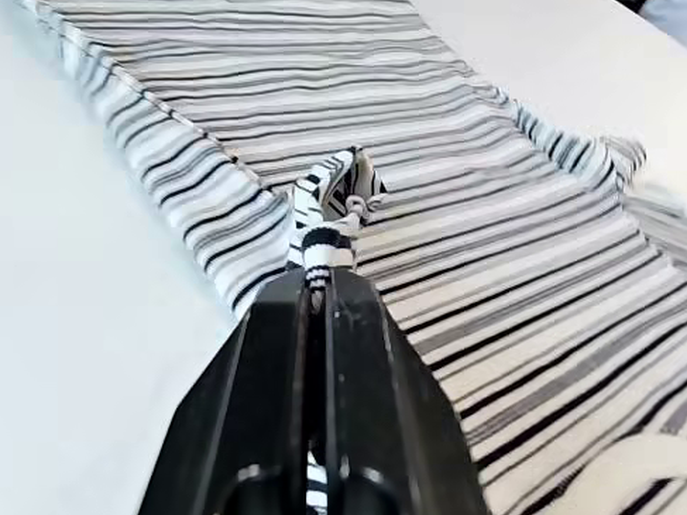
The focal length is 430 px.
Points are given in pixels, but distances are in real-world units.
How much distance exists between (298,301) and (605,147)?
28.8cm

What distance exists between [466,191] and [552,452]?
0.14 meters

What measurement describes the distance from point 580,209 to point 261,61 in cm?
22.1

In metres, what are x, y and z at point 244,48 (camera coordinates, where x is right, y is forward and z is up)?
(-0.064, 0.278, 0.136)

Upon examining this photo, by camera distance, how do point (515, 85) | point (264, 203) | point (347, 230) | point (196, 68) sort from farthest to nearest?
point (515, 85), point (196, 68), point (264, 203), point (347, 230)

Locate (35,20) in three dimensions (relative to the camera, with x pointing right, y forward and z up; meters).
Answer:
(-0.175, 0.240, 0.135)

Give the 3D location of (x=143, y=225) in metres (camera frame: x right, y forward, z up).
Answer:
(-0.084, 0.178, 0.014)

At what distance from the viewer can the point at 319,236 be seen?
108 millimetres

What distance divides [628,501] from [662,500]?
1.6cm

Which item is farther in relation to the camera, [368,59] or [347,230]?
[368,59]

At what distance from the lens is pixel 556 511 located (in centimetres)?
15.1

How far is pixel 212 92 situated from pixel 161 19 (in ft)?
0.26

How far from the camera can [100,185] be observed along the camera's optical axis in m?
0.18

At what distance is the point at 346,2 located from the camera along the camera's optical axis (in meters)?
0.37

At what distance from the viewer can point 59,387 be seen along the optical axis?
0.437 ft

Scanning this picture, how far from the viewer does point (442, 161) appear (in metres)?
0.26

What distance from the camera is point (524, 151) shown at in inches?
11.46

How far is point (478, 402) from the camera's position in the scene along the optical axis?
0.551 feet

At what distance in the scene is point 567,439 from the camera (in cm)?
17.0

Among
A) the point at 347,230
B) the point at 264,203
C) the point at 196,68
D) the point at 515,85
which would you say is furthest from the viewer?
the point at 515,85

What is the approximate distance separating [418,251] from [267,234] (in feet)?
0.25

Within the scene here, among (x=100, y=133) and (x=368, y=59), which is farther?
(x=368, y=59)

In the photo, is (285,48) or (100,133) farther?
(285,48)
